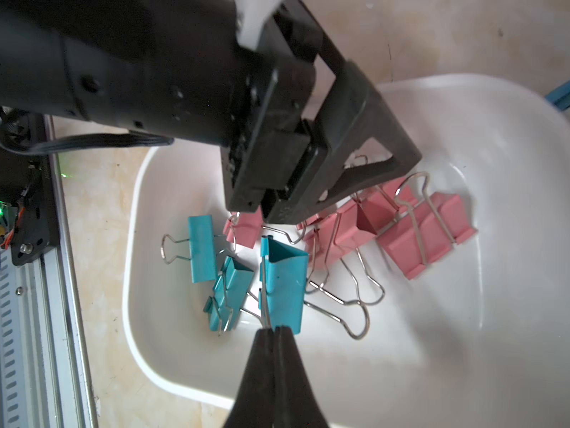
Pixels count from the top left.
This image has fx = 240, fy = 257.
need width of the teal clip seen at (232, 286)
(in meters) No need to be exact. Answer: 0.03
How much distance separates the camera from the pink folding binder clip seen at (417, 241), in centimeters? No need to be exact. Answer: 15
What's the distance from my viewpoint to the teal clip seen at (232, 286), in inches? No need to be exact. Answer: 7
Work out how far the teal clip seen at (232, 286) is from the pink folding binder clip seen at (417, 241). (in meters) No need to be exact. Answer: 0.13
